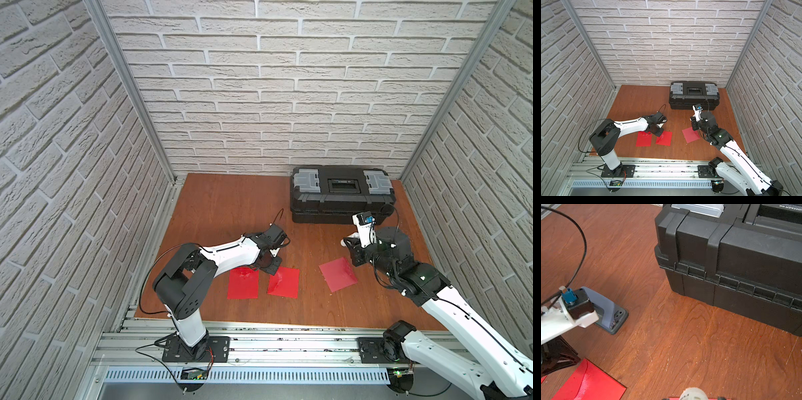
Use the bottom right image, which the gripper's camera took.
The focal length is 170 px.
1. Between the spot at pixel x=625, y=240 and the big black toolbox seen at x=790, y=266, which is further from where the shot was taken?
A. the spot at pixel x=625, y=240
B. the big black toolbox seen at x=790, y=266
A
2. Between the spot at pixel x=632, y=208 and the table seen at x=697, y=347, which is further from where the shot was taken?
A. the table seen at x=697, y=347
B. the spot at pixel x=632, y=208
B
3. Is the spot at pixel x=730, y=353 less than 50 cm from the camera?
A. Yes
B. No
A
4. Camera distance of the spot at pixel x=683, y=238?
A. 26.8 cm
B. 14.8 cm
A
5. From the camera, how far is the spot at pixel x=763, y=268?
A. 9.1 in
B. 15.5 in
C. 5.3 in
A
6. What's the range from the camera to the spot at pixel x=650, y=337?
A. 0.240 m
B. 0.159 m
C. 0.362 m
C
